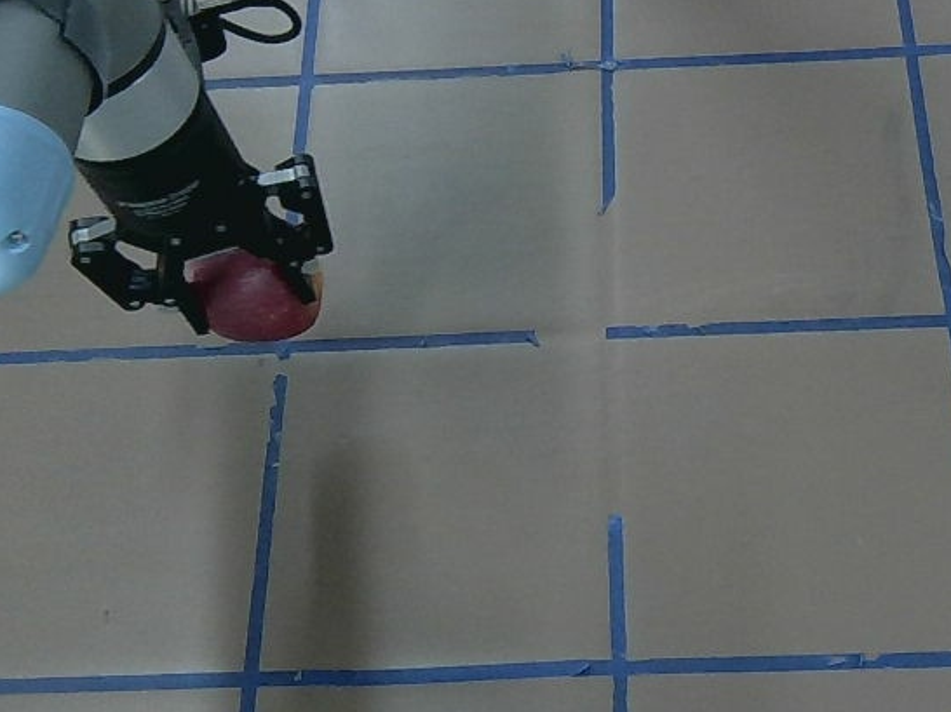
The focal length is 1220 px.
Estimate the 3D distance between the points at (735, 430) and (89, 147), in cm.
46.2
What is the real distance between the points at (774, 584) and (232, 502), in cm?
37.7
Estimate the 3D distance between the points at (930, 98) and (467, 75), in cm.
36.8
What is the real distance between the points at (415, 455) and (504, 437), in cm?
6.3
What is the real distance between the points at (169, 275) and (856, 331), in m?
0.468
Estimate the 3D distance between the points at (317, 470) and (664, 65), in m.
0.422
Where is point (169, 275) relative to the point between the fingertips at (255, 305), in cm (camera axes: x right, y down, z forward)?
-2.9, -1.4, -7.0
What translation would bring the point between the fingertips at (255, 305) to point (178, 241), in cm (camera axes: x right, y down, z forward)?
-1.6, -3.1, -9.4
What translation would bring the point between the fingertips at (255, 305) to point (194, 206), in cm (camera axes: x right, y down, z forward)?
0.5, -4.5, -13.3
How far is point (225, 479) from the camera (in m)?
0.858
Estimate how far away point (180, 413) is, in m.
0.877
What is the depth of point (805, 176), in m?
0.930
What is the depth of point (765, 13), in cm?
99.4
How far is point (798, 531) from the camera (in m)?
0.814
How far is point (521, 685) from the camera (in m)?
0.782
